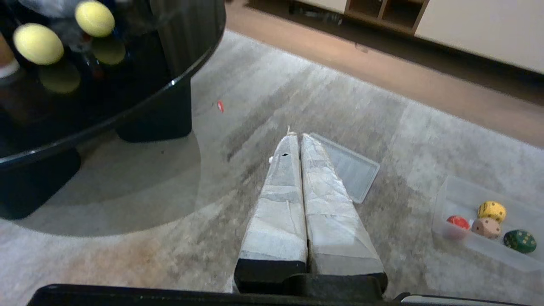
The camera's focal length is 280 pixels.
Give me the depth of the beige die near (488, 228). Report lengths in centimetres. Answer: 74.6 cm, roughly.
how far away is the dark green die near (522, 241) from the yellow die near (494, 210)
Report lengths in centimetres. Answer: Close to 9.4 cm.
